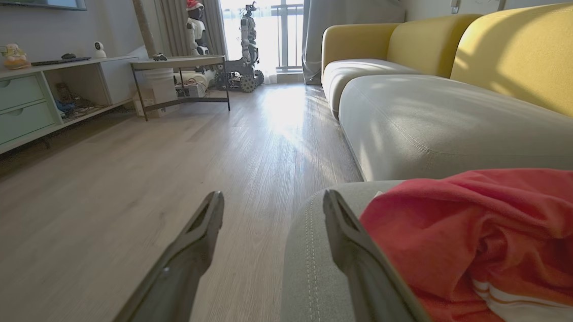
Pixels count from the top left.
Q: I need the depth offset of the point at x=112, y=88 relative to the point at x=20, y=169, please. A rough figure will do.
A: It's 2 feet farther away.
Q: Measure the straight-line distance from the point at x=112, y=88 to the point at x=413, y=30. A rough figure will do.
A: The distance is about 8 feet.
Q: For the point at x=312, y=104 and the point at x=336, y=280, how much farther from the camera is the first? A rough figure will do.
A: About 7 feet further away.
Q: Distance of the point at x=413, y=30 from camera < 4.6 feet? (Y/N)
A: N
